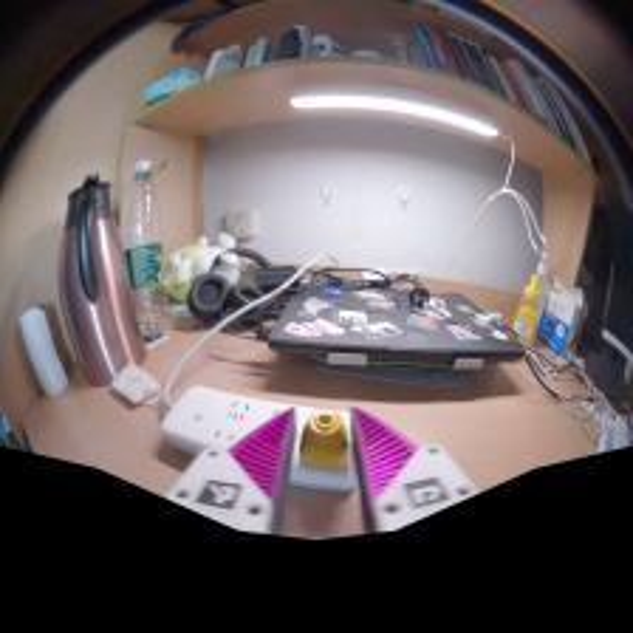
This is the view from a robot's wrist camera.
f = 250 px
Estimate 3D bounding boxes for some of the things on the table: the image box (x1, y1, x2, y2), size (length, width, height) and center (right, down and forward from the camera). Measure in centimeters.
- yellow bottle: [300, 413, 348, 469], [3.2, 1.8, 7.7], [0.5, 10.2, 15.9] cm

